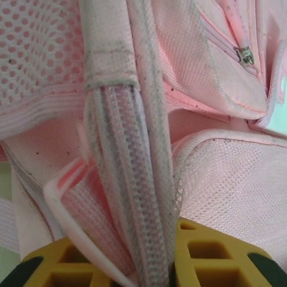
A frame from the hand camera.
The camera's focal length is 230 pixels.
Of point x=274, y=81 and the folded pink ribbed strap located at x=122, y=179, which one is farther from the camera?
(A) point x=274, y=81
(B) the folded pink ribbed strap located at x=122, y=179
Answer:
(A)
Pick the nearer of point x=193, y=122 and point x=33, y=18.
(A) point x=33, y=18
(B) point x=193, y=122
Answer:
(A)
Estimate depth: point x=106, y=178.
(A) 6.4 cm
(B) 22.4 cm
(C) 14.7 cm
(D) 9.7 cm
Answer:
(A)
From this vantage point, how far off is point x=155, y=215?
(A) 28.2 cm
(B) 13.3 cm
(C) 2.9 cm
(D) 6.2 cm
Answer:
(D)
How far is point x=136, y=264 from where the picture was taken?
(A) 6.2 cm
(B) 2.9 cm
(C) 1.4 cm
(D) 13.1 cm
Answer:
(A)
